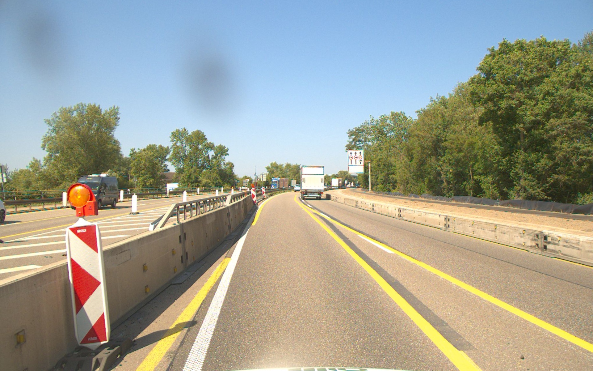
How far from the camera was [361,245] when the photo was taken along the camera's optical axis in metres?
12.9

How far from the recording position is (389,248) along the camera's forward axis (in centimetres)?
1280

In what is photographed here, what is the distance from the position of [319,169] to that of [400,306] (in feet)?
145

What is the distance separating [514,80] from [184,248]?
91.1 feet

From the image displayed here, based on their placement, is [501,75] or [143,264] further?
[501,75]

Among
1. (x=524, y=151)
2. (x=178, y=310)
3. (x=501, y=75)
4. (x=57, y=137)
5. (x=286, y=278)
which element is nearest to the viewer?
(x=178, y=310)

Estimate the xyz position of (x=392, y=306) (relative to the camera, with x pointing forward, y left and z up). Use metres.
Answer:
(6.47, -1.18, -1.53)

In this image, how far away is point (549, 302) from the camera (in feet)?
22.0

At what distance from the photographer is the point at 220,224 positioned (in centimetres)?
1315

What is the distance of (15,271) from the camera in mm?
11428

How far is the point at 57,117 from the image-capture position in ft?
200

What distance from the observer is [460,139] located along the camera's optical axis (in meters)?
41.3

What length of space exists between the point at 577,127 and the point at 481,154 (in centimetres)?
824

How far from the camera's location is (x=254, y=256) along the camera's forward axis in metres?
10.9

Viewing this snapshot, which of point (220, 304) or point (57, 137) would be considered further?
point (57, 137)

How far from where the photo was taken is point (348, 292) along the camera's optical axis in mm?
7374

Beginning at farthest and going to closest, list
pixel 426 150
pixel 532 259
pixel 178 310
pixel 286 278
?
pixel 426 150
pixel 532 259
pixel 286 278
pixel 178 310

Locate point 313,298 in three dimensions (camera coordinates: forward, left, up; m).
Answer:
(6.91, -0.16, -1.53)

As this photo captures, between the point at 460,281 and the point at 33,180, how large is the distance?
203ft

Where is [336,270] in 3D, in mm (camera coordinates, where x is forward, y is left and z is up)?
(9147, -637, -1546)

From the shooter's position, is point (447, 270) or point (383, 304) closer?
point (383, 304)

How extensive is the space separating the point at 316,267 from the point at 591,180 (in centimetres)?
3039

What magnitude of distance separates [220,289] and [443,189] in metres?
44.5
